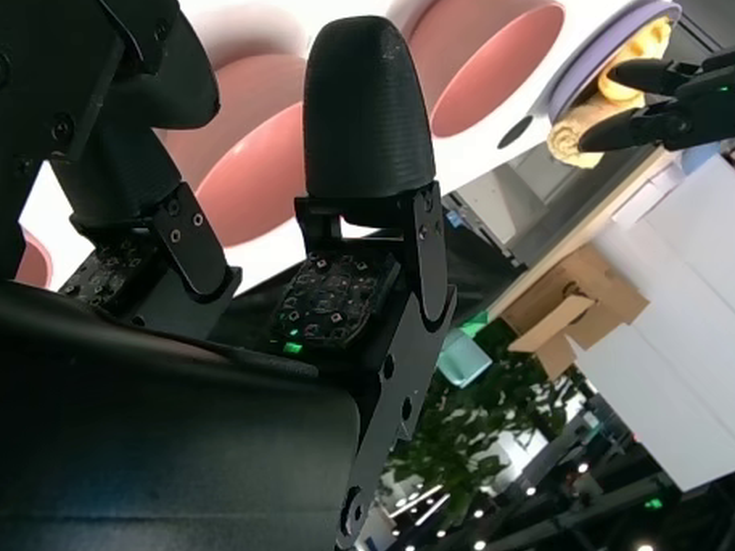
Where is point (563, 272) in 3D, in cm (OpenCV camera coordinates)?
(68.5, -1.2, 221.1)

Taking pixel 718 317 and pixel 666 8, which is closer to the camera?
pixel 666 8

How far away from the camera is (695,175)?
2.059m

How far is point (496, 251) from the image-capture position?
1.355m

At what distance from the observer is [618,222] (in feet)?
7.329

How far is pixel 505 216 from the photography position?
210.1 cm

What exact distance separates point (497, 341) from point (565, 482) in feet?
9.428

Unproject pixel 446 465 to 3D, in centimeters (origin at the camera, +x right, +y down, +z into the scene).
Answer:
(48.6, 116.6, 397.0)

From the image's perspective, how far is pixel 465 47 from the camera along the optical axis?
0.372 metres

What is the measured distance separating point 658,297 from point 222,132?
2.225 m

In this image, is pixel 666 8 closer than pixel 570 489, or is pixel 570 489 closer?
pixel 666 8

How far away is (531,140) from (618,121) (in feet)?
1.846

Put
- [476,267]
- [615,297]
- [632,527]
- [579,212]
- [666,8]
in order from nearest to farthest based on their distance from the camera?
[666,8] < [476,267] < [579,212] < [615,297] < [632,527]

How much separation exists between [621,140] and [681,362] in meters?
2.189

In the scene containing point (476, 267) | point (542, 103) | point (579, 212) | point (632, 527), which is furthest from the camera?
point (632, 527)

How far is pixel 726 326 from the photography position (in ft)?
6.970

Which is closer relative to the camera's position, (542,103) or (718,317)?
(542,103)

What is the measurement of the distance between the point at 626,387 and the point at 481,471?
1.946m

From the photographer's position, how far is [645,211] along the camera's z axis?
7.104 feet

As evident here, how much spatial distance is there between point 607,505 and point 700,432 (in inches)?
102.41

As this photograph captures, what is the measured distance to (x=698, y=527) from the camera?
4.093 metres

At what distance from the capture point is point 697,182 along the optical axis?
206.0 cm

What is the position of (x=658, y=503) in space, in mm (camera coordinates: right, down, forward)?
(2032, 1592, 4455)
